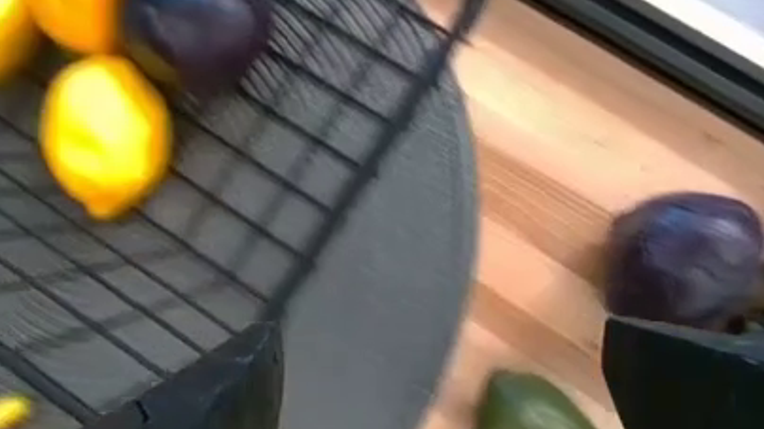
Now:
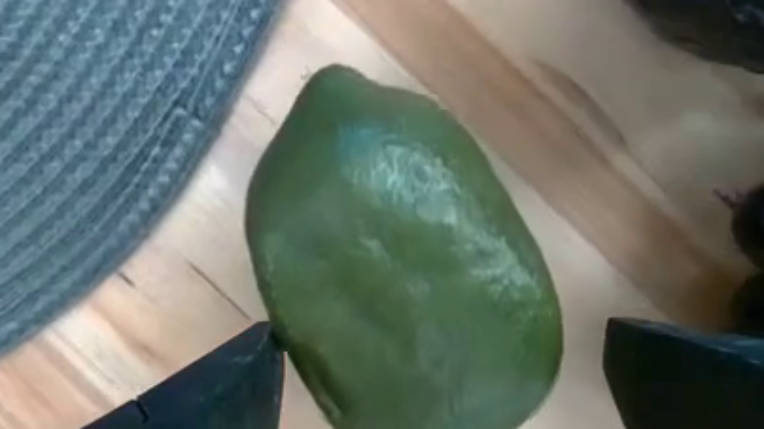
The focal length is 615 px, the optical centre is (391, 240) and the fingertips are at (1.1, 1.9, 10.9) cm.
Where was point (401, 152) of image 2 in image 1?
[539, 407]
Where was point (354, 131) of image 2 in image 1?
[519, 402]
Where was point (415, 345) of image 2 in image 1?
out of view
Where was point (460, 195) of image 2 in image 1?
[569, 424]
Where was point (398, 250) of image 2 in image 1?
out of view
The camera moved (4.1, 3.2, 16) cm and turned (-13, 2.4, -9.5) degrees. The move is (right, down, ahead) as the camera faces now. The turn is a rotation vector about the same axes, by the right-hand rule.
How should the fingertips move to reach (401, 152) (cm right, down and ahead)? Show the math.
Match in image 1: (539, 407)
Lens distortion: small
With the camera's turn undone = (539, 407) rotated by (13, -2.4, 9.5) degrees = (490, 282)
Shift in y = 282 − 152 = 130 px
Pixels from centre = 282 − 240 = 42 px
Depth = (focal length × move down − pixels from centre × move ahead) ÷ shift = (615 × 3.2 − 42 × 16) ÷ 130 = (1968 − 672) ÷ 130 = 1296 ÷ 130 = 10.0 cm
Right of the camera = (x − centre x) × depth ÷ focal length = (401 − 391) × 10.0 ÷ 615 = 0.2 cm
Down from the camera = (y − centre y) × depth ÷ focal length = (152 − 240) × 10.0 ÷ 615 = -1.4 cm
From the fingertips = (right, down, depth) − fingertips = (0.2, -1.4, 10.0) − (1.1, 1.9, 10.9) = (-0.9, -3.3, -0.9) cm
If I closed now, would that point be between the fingertips? no
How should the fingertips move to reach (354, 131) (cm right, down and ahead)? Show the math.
Match in image 1: (519, 402)
Lens distortion: small
With the camera's turn undone = (519, 402) rotated by (13, -2.4, 9.5) degrees = (472, 275)
Shift in y = 275 − 131 = 144 px
Pixels from centre = 275 − 240 = 35 px
Depth = (focal length × move down − pixels from centre × move ahead) ÷ shift = (615 × 3.2 − 35 × 16) ÷ 144 = (1968 − 560) ÷ 144 = 1408 ÷ 144 = 9.8 cm
Right of the camera = (x − centre x) × depth ÷ focal length = (354 − 391) × 9.8 ÷ 615 = -0.6 cm
Down from the camera = (y − centre y) × depth ÷ focal length = (131 − 240) × 9.8 ÷ 615 = -1.7 cm
From the fingertips = (right, down, depth) − fingertips = (-0.6, -1.7, 9.8) − (1.1, 1.9, 10.9) = (-1.7, -3.6, -1.1) cm
If I closed now, would that point be between the fingertips? no
